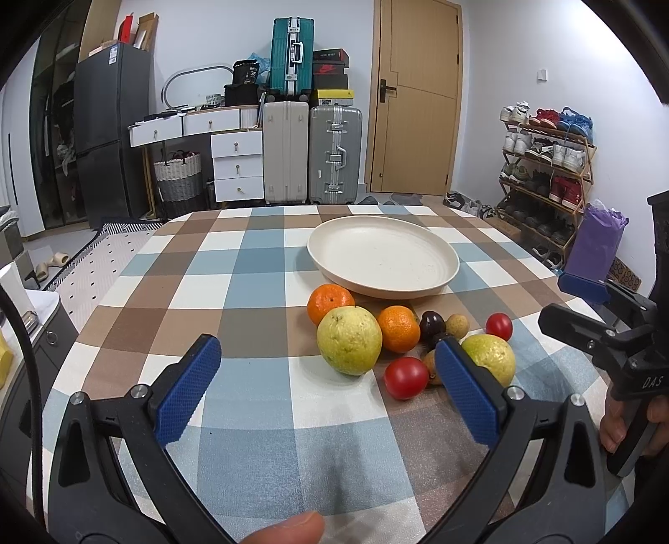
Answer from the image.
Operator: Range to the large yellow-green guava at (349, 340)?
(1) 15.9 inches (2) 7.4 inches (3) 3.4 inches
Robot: 2
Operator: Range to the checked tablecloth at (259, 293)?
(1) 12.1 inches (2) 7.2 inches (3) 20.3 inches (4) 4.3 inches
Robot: 1
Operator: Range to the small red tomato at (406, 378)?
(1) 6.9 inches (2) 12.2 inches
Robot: 1
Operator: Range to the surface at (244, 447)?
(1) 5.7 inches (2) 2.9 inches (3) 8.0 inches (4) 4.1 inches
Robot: 1
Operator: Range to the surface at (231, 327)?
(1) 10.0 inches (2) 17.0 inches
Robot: 1
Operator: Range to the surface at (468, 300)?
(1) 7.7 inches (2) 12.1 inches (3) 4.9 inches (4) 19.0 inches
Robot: 2
